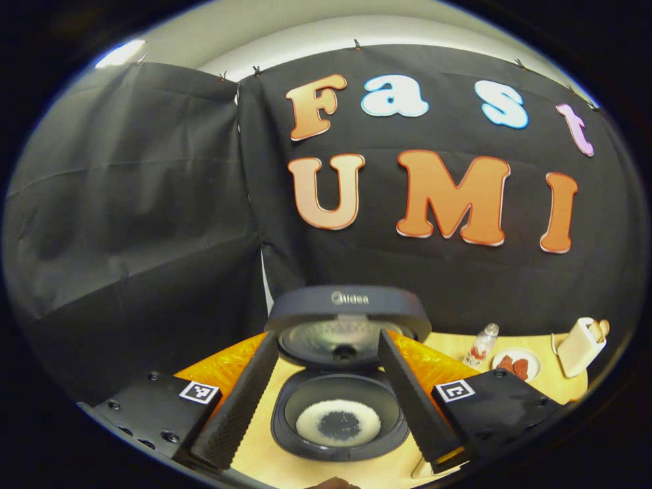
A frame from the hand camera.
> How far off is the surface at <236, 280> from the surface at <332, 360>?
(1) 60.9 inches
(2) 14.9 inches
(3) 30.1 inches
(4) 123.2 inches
(3)
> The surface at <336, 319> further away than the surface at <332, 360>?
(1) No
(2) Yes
(1)
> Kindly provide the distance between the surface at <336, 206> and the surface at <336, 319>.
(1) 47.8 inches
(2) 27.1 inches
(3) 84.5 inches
(2)
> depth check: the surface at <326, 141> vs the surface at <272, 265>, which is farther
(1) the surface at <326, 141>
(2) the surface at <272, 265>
(2)
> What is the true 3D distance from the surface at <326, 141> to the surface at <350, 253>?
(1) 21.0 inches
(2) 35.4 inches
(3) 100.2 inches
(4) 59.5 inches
(1)
